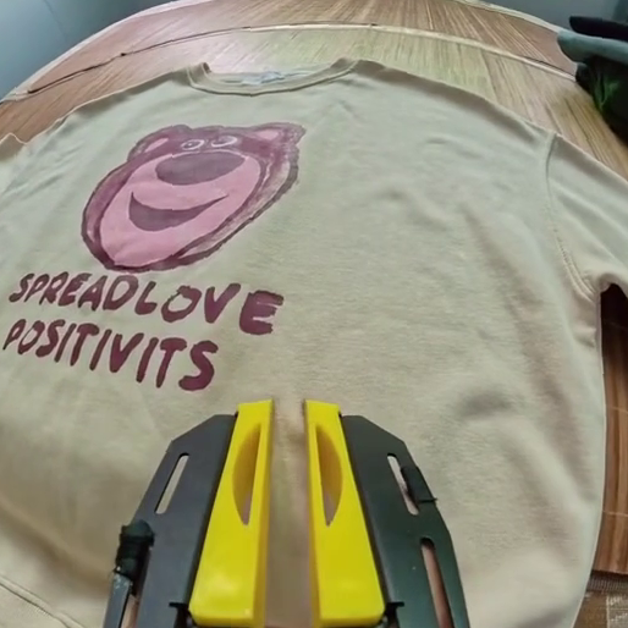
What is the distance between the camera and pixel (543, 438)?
0.137 m
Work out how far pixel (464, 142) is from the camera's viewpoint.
0.275 m
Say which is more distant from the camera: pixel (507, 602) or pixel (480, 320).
pixel (480, 320)
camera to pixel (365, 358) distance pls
0.168 m
